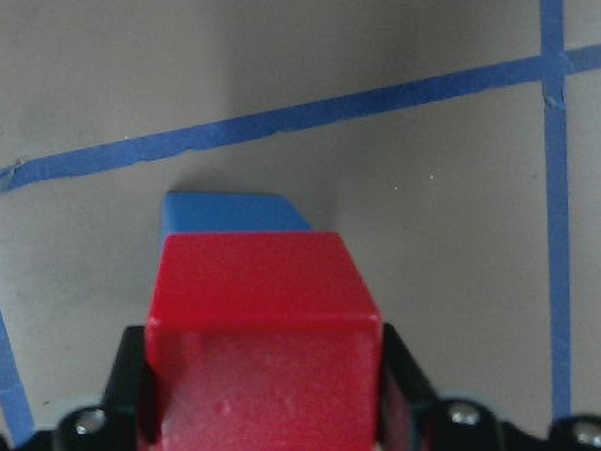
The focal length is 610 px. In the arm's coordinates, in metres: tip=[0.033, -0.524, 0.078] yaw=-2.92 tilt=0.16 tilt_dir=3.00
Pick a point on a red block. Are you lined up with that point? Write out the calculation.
Red block: pixel (263, 333)
Spot straight below the gripper: (256, 356)
Error right in the picture ≈ -0.004 m
Error up in the picture ≈ 0.019 m
Picture right, in the arm's axes = (cos(yaw), sin(yaw)) = (cos(-2.92), sin(-2.92)) = (-0.976, -0.220)
Picture up, in the arm's axes = (-sin(yaw), cos(yaw)) = (0.220, -0.976)
Move = error right * picture right + error up * picture up = -0.004 * (-0.976, -0.220) + 0.019 * (0.220, -0.976) = (0.008, -0.018) m
New position = tip + move = (0.033, -0.524) + (0.008, -0.018) = (0.041, -0.542) m
Distance to move = sqrt(0.008^2 + (-0.018)^2) = 0.01970 m
Lined up (within 0.02 m)? 0.01970 < 0.02, so yes
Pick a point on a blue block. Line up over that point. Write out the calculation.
Blue block: pixel (190, 212)
Spot straight below the gripper: (256, 356)
Error right in the picture ≈ -0.010 m
Error up in the picture ≈ 0.022 m
Picture right, in the arm's axes = (cos(yaw), sin(yaw)) = (cos(-2.92), sin(-2.92)) = (-0.976, -0.220)
Picture up, in the arm's axes = (-sin(yaw), cos(yaw)) = (0.220, -0.976)
Move = error right * picture right + error up * picture up = -0.010 * (-0.976, -0.220) + 0.022 * (0.220, -0.976) = (0.015, -0.019) m
New position = tip + move = (0.033, -0.524) + (0.015, -0.019) = (0.048, -0.543) m
Distance to move = sqrt(0.015^2 + (-0.019)^2) = 0.024 m
Lined up before moving (within 0.02 m)? 0.024 >= 0.02, so no
